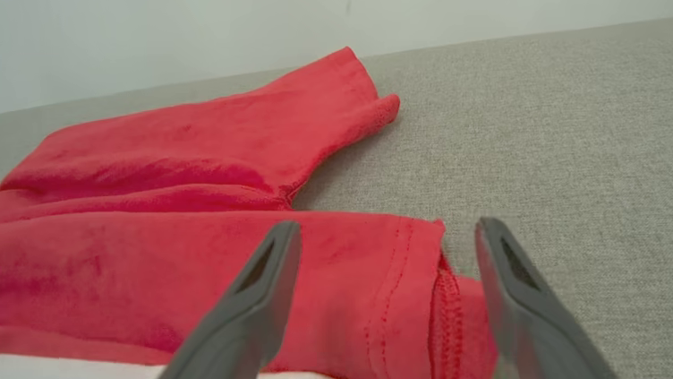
1. How far back from the lens is the spot at (456, 115)? Roughly is fine. Write numbers in words.
Twenty-seven centimetres.
2. How far back from the lens is the hem at pixel (447, 295)? Roughly is fine. Write numbers in words.
Thirteen centimetres.
3. How far back from the lens is the spot at (347, 263)? Roughly is fine. Write numbers in words.
Sixteen centimetres.
4. How far back from the lens is the spot at (672, 193)? Roughly is fine. Write numbers in words.
Seventeen centimetres.
5. How far back from the lens is the spot at (130, 192)? Roughly is fine. Write numbers in words.
Twenty-three centimetres.
6. How far back from the lens is the spot at (355, 297)? Roughly is fine. Write numbers in words.
Fourteen centimetres.
7. Compute the depth difference, the spot at (84, 108) minus the spot at (72, 233). Roughly is fine. Write numbers in words.
Twenty-eight centimetres.
